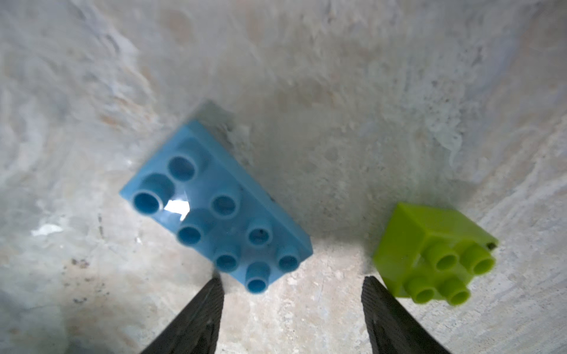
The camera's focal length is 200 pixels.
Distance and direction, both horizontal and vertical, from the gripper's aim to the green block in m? right 0.051, up 0.034
